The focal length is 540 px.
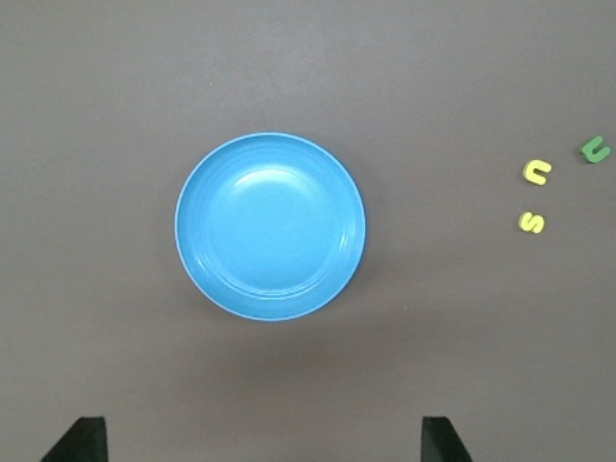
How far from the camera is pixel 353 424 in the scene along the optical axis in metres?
0.613

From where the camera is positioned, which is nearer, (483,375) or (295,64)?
(295,64)

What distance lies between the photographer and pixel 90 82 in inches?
21.80

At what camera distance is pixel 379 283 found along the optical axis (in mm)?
589

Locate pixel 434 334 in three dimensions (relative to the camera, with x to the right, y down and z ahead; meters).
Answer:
(0.141, 0.115, 0.598)

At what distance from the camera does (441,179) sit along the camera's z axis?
22.51 inches

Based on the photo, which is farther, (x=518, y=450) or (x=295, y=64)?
(x=518, y=450)

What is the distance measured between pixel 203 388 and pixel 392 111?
0.371 m

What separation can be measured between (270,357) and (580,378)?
0.351 metres

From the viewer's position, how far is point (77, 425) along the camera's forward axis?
14.2cm

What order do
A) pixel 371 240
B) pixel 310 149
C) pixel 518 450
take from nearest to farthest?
1. pixel 310 149
2. pixel 371 240
3. pixel 518 450

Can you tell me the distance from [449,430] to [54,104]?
1.805ft

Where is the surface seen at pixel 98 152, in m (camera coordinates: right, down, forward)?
(-0.224, -0.084, 0.565)

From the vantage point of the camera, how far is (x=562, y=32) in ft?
1.804

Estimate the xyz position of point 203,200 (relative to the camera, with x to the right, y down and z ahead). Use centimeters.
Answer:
(-11.0, -3.2, 56.1)

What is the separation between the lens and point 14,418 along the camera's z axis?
0.610 metres

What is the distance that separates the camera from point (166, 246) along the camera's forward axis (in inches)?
22.86

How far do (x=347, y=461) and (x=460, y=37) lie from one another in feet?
1.588

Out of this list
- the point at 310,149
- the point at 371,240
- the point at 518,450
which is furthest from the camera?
the point at 518,450

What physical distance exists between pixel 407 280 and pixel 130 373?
32.8 centimetres

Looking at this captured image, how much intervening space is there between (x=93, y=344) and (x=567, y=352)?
533mm

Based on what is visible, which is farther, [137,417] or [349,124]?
[137,417]

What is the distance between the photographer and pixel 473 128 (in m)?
0.564
